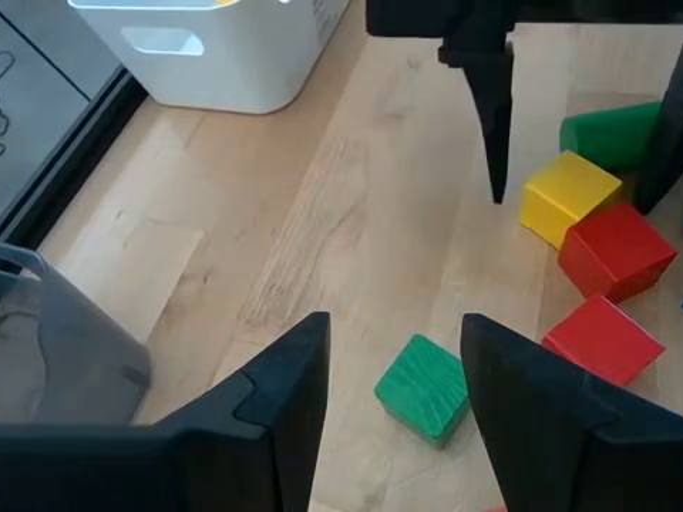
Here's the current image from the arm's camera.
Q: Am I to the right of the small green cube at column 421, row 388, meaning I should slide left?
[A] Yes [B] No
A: B
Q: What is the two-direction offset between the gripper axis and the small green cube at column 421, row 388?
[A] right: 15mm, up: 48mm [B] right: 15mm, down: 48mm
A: B
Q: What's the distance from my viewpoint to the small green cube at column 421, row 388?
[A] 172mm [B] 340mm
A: A
